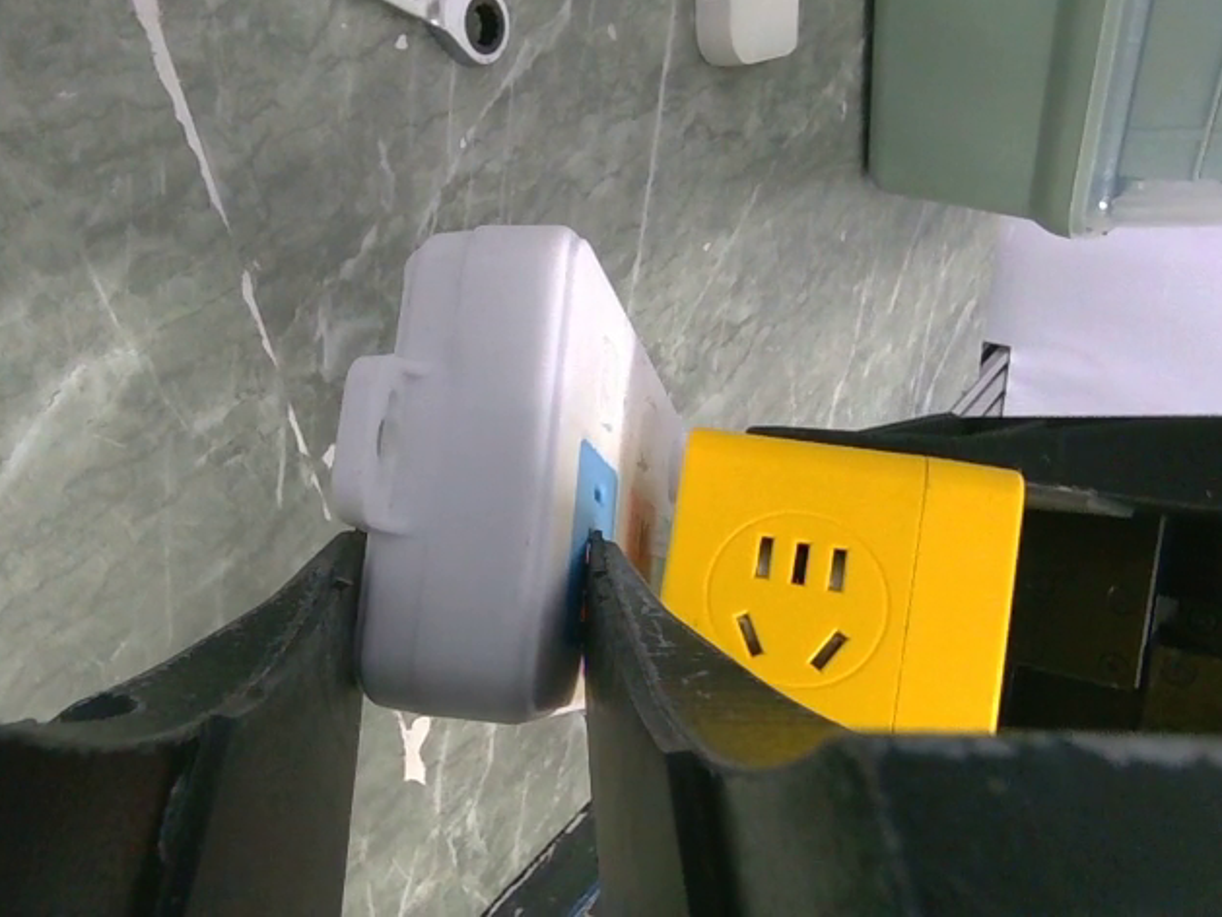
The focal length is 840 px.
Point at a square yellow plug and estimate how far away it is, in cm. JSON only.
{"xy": [842, 556], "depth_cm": 14.9}
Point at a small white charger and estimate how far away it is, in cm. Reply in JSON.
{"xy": [756, 32], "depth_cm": 33.0}
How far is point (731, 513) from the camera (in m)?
0.16
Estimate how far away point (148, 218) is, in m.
0.20
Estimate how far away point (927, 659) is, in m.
0.14
